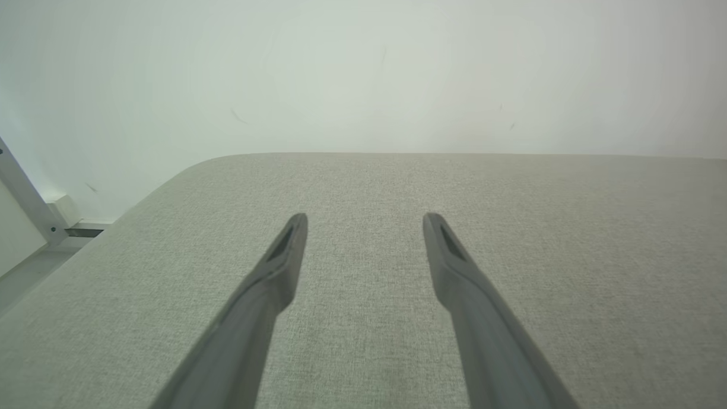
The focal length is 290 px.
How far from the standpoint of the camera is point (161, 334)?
0.20 metres

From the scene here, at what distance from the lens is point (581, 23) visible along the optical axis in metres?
0.50

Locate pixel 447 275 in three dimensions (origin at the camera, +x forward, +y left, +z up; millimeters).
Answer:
(81, -24, -20)

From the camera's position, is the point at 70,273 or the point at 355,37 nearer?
the point at 70,273

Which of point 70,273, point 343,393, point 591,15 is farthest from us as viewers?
point 591,15

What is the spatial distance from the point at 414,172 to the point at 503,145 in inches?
13.69

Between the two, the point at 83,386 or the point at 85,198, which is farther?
the point at 85,198

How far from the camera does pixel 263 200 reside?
0.34m

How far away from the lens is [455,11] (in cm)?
51.4

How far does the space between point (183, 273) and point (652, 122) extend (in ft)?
2.83

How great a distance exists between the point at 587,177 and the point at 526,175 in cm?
7.8

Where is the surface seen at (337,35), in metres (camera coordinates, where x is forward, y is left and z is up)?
(0.546, 0.048, 0.321)

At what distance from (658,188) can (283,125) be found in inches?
24.90

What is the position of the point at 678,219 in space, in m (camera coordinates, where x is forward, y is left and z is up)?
(0.279, -0.326, -0.015)

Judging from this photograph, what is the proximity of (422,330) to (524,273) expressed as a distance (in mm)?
100

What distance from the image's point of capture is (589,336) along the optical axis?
18.5cm

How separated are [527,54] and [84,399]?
2.415ft

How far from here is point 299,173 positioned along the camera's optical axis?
1.306 ft

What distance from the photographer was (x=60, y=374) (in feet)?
0.58

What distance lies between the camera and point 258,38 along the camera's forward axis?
1.820 feet

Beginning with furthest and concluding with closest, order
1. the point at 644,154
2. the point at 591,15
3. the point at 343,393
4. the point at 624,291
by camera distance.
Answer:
the point at 644,154
the point at 591,15
the point at 624,291
the point at 343,393

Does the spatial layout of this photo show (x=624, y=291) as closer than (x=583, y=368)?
No

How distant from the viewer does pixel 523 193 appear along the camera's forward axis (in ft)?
1.07
